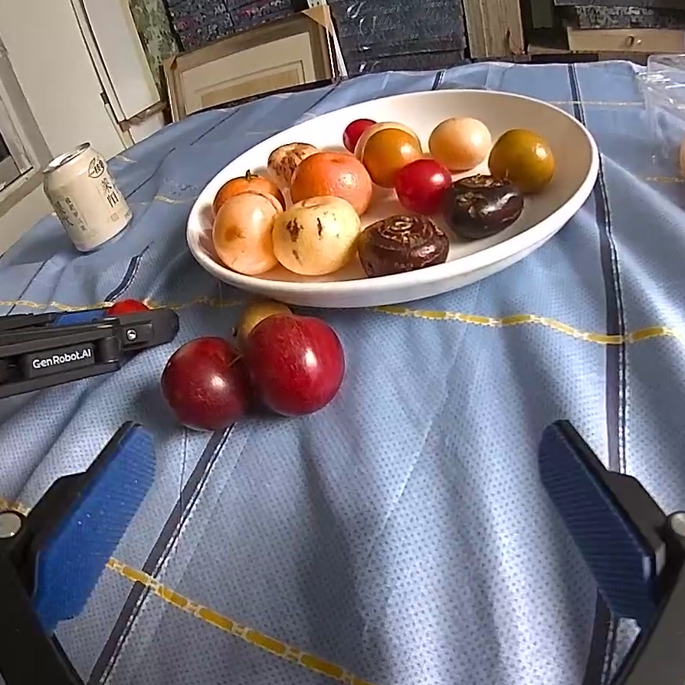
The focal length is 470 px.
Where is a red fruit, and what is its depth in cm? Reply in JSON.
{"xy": [295, 356], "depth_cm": 17.6}
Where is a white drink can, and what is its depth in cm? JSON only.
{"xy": [90, 207], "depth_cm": 37.6}
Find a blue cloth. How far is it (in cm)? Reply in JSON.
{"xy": [358, 591], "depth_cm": 12.8}
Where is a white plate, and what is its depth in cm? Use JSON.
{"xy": [473, 259], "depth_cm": 18.4}
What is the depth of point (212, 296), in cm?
27.9
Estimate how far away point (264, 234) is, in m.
0.238
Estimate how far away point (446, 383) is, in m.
0.186
